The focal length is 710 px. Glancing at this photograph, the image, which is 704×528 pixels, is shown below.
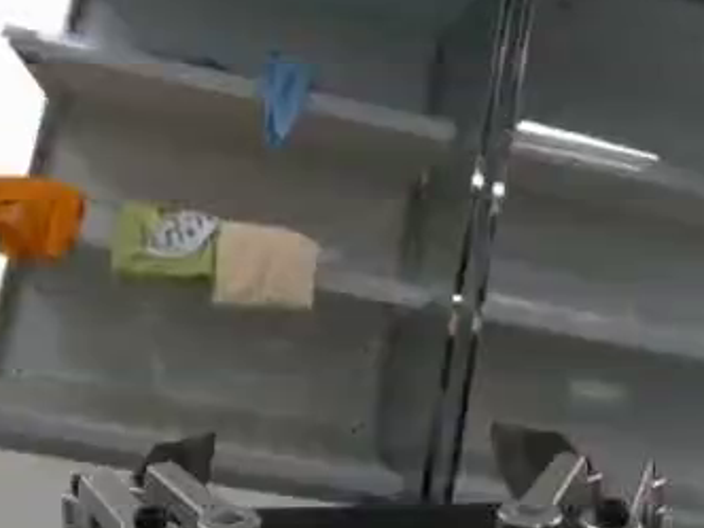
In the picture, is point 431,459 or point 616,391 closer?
point 431,459

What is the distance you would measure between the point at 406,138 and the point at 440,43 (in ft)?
1.441

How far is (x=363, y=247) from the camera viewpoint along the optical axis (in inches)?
68.15

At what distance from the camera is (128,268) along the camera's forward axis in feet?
4.164

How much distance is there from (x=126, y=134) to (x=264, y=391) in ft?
2.281

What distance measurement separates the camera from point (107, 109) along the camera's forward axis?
1.615m

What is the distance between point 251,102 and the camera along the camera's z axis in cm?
140.1

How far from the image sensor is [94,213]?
1.340 meters

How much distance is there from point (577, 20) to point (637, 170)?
33.0 centimetres

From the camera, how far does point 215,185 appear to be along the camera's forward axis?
170.3cm

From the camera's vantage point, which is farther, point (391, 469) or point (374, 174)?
point (374, 174)

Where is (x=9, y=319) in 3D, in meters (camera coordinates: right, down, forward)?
(-0.796, 0.128, 1.607)

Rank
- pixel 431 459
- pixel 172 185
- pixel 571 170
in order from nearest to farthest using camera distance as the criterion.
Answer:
pixel 431 459
pixel 571 170
pixel 172 185

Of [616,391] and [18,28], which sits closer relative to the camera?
[18,28]

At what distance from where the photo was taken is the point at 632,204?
5.123ft

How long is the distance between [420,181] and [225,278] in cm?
60.3

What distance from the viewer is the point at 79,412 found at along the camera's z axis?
132.4 cm

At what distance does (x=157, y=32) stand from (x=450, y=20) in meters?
0.708

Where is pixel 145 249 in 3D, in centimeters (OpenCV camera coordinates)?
(-38.0, -2.7, 128.6)

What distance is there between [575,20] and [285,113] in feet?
1.943

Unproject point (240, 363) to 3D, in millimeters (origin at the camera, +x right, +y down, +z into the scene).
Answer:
(-264, 236, 1652)

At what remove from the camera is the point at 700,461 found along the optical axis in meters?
1.651

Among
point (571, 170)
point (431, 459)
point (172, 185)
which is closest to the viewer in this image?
point (431, 459)
